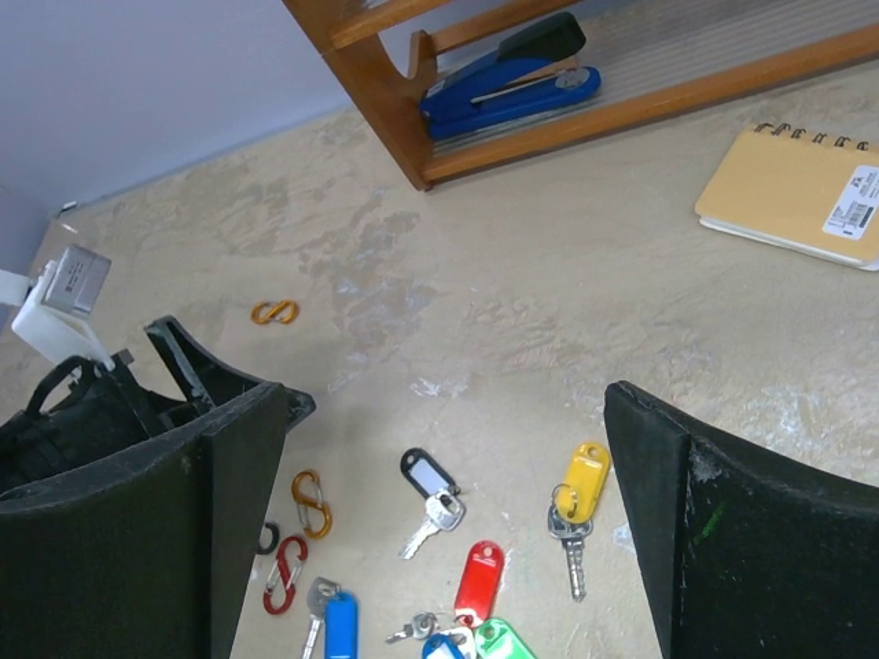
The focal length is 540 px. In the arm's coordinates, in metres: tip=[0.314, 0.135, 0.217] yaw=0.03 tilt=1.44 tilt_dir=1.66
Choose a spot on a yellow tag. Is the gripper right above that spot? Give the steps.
Yellow tag: pixel (578, 493)
Spot straight below the gripper: (593, 525)
Gap right in the picture ≈ -0.005 m
Gap up in the picture ≈ 0.018 m
Picture right, in the arm's axes = (cos(yaw), sin(yaw)) = (cos(0.03), sin(0.03)) = (1.000, 0.030)
Picture up, in the arm's axes = (-sin(yaw), cos(yaw)) = (-0.030, 1.000)
Move = gap right * picture right + gap up * picture up = -0.005 * (1.000, 0.030) + 0.018 * (-0.030, 1.000) = (-0.006, 0.018) m
New position = tip + move = (0.314, 0.135) + (-0.006, 0.018) = (0.308, 0.153) m
Distance to move = sqrt((-0.006)^2 + 0.018^2) = 0.019 m
Lined up (within 0.02 m)? 0.019 < 0.02, so yes
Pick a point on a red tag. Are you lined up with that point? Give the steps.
Red tag: pixel (481, 580)
Spot straight below the gripper: (593, 525)
Gap right in the picture ≈ -0.070 m
Gap up in the picture ≈ -0.026 m
Picture right, in the arm's axes = (cos(yaw), sin(yaw)) = (cos(0.03), sin(0.03)) = (1.000, 0.030)
Picture up, in the arm's axes = (-sin(yaw), cos(yaw)) = (-0.030, 1.000)
Move = gap right * picture right + gap up * picture up = -0.070 * (1.000, 0.030) + (-0.026) * (-0.030, 1.000) = (-0.069, -0.028) m
New position = tip + move = (0.314, 0.135) + (-0.069, -0.028) = (0.245, 0.107) m
Distance to move = sqrt((-0.069)^2 + (-0.028)^2) = 0.074 m
Lined up (within 0.02 m)? 0.074 >= 0.02, so no
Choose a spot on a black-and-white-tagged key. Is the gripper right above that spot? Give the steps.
Black-and-white-tagged key: pixel (444, 508)
Spot straight below the gripper: (593, 525)
Gap right in the picture ≈ -0.093 m
Gap up in the picture ≈ 0.017 m
Picture right, in the arm's axes = (cos(yaw), sin(yaw)) = (cos(0.03), sin(0.03)) = (1.000, 0.030)
Picture up, in the arm's axes = (-sin(yaw), cos(yaw)) = (-0.030, 1.000)
Move = gap right * picture right + gap up * picture up = -0.093 * (1.000, 0.030) + 0.017 * (-0.030, 1.000) = (-0.094, 0.014) m
New position = tip + move = (0.314, 0.135) + (-0.094, 0.014) = (0.220, 0.149) m
Distance to move = sqrt((-0.094)^2 + 0.014^2) = 0.095 m
Lined up (within 0.02 m)? 0.095 >= 0.02, so no
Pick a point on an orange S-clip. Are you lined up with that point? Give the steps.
Orange S-clip: pixel (306, 501)
Spot straight below the gripper: (593, 525)
Gap right in the picture ≈ -0.200 m
Gap up in the picture ≈ 0.031 m
Picture right, in the arm's axes = (cos(yaw), sin(yaw)) = (cos(0.03), sin(0.03)) = (1.000, 0.030)
Picture up, in the arm's axes = (-sin(yaw), cos(yaw)) = (-0.030, 1.000)
Move = gap right * picture right + gap up * picture up = -0.200 * (1.000, 0.030) + 0.031 * (-0.030, 1.000) = (-0.201, 0.025) m
New position = tip + move = (0.314, 0.135) + (-0.201, 0.025) = (0.113, 0.160) m
Distance to move = sqrt((-0.201)^2 + 0.025^2) = 0.203 m
Lined up (within 0.02 m)? 0.203 >= 0.02, so no
